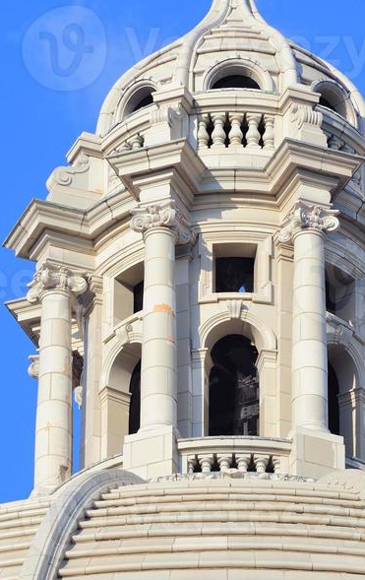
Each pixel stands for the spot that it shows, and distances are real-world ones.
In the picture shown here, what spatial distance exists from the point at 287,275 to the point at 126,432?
4888 mm

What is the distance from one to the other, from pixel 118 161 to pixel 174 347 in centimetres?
485

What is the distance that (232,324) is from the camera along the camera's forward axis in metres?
67.6

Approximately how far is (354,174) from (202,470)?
1012 centimetres

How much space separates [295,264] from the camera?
6747 cm

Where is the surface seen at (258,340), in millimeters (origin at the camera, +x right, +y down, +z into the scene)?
(1619, 1072, 67044)

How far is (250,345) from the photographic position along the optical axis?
68670 mm

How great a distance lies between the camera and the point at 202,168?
68945mm

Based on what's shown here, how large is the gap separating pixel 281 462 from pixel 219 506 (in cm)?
715

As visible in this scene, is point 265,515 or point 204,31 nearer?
point 265,515

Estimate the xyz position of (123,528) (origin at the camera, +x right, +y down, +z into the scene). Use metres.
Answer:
(-1.05, 4.23, 55.83)

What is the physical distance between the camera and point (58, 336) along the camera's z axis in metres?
69.0

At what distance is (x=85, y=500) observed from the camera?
57.3 metres

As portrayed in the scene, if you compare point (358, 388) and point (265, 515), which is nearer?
point (265, 515)

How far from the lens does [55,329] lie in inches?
2723

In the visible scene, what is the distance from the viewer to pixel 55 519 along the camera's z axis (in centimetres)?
5572

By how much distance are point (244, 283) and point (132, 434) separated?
595cm

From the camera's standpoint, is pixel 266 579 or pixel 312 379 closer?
pixel 266 579

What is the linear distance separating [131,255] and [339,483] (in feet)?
36.4

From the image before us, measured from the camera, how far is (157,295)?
217 ft

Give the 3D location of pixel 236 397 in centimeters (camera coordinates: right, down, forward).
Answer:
(119, 236, 6911)
